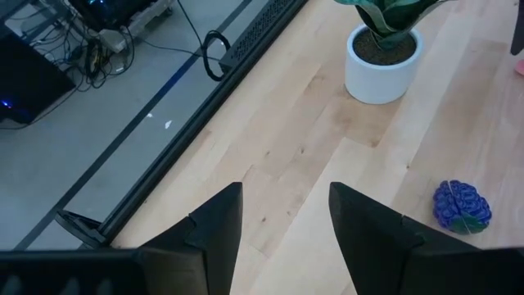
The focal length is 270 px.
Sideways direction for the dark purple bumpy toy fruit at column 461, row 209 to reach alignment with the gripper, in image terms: left.
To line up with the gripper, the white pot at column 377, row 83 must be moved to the left in this image.
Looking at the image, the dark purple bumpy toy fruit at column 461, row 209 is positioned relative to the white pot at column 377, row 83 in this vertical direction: down.
